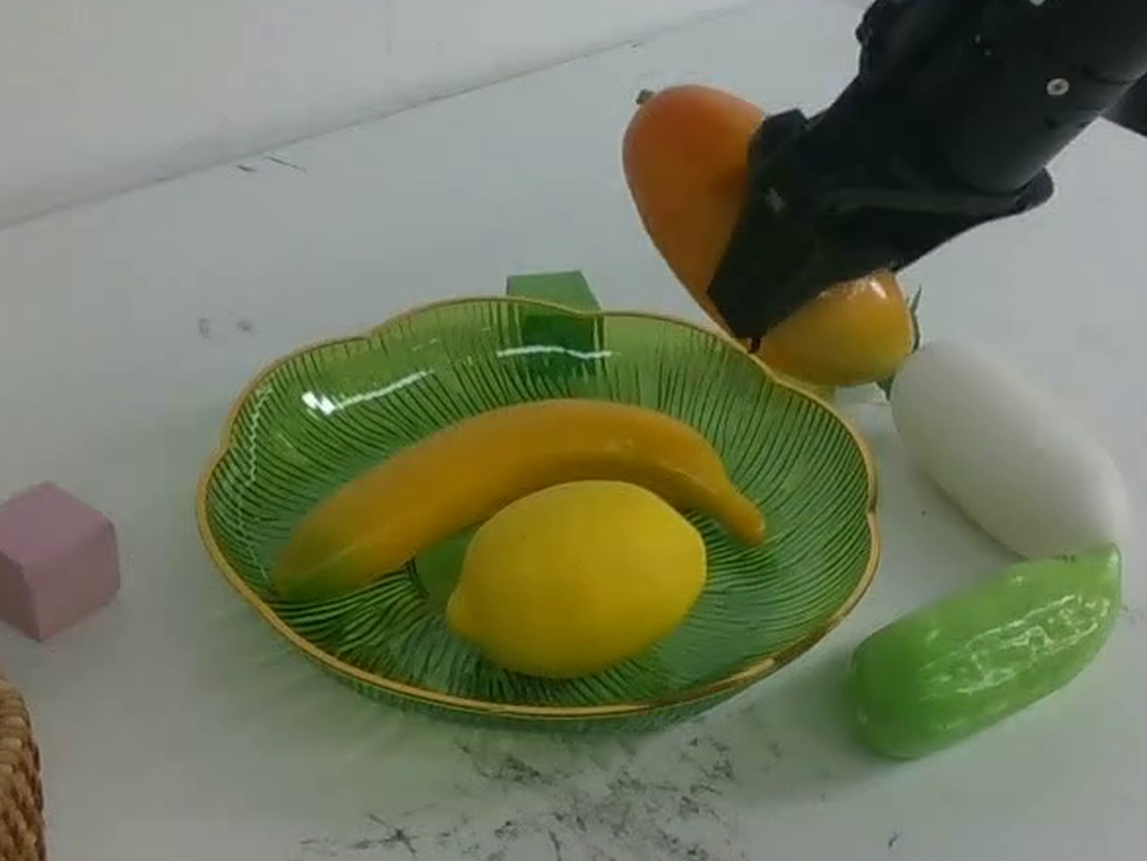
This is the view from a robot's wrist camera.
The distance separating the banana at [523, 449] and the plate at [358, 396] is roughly 3.7 inches.
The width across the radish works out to 2.2 inches.
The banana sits 26.0 inches from the camera.
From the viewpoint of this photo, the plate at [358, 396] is 28.2 inches away.
